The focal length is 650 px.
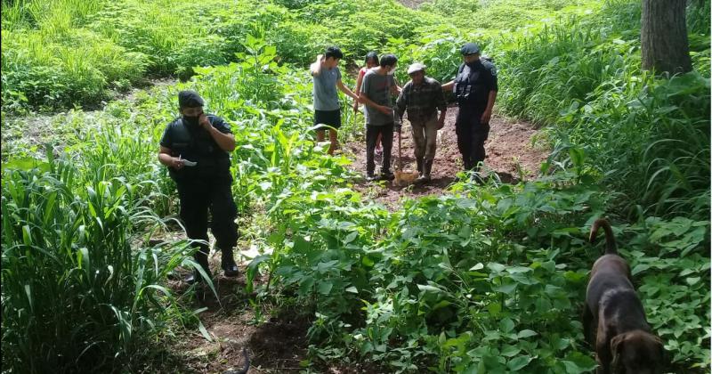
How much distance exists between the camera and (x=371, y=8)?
17.3 m

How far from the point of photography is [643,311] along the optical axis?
3.71 metres

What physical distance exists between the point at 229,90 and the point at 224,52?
4.30m

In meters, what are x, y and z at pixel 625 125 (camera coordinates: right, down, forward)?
(2.59, -0.59, 6.28)

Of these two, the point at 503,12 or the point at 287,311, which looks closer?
the point at 287,311

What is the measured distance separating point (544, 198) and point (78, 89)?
30.2ft

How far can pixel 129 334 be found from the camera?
162 inches

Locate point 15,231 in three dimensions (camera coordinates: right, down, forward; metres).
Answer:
(-2.10, 0.27, 4.04)

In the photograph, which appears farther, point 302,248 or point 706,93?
point 706,93

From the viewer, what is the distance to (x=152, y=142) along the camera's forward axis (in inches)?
310

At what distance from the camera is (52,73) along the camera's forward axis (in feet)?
37.9

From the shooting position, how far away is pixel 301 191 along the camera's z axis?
20.6ft

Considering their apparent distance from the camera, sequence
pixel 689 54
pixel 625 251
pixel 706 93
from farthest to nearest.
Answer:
pixel 689 54
pixel 706 93
pixel 625 251

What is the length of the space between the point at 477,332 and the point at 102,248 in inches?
100

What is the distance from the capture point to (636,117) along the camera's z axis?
251 inches

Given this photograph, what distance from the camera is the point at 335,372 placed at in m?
4.52

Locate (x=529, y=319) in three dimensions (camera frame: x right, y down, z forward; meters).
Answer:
(1.12, 0.86, 4.23)

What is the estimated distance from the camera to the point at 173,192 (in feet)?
24.1

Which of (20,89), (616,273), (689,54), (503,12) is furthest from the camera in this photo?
(503,12)

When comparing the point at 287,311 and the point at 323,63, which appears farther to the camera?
the point at 323,63

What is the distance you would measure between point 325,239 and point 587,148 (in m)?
2.93

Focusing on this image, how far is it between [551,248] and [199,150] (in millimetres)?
3005

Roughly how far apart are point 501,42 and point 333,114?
4277 millimetres
